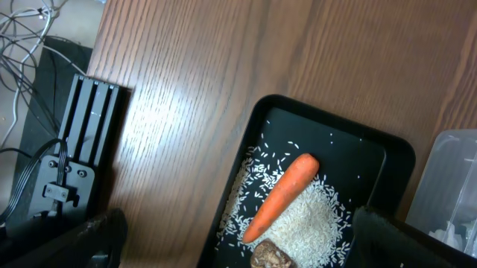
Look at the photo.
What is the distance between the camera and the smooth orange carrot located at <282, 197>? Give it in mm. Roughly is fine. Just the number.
284
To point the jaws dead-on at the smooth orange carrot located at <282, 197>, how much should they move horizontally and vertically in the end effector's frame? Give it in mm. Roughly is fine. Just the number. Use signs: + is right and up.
[50, -119]
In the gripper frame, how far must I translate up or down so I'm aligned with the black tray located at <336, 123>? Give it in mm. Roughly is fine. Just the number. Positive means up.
-42
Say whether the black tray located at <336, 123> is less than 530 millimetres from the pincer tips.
Yes.
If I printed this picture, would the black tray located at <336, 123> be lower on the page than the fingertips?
No.
